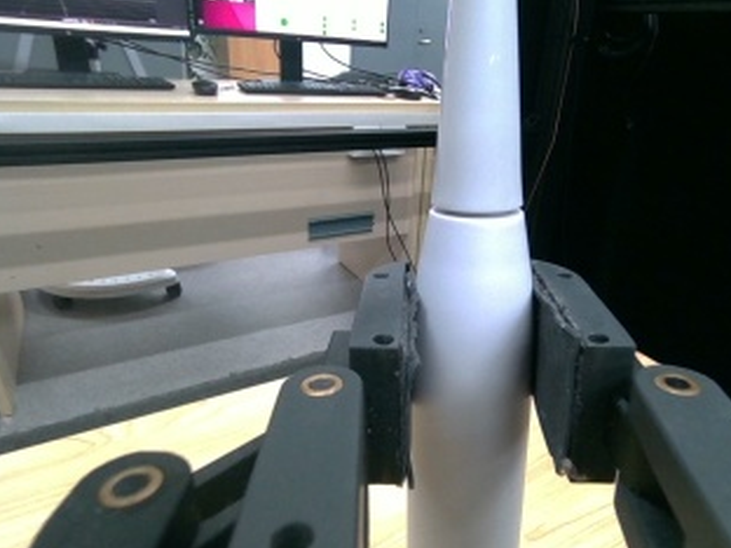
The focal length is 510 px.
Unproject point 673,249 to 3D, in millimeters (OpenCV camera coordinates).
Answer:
(748, -60, 1164)

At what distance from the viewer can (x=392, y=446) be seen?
0.254 feet

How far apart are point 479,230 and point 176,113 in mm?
1136

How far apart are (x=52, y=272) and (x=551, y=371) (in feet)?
4.503

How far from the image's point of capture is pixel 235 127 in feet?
3.690

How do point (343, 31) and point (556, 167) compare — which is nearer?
point (556, 167)

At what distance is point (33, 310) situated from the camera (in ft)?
5.637

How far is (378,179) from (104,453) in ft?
3.969

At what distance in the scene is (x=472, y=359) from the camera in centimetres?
8.9

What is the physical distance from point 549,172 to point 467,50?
4.510ft

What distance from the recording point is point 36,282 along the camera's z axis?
4.032ft

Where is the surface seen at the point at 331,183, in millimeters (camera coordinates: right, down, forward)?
(-92, -254, 1452)

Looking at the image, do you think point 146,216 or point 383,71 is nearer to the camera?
point 146,216

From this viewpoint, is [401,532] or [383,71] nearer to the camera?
[401,532]

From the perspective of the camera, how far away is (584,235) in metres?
1.426

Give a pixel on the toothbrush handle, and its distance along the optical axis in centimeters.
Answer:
(474, 347), 8.9 centimeters

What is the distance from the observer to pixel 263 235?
1.427 metres

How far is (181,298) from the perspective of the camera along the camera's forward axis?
5.926ft
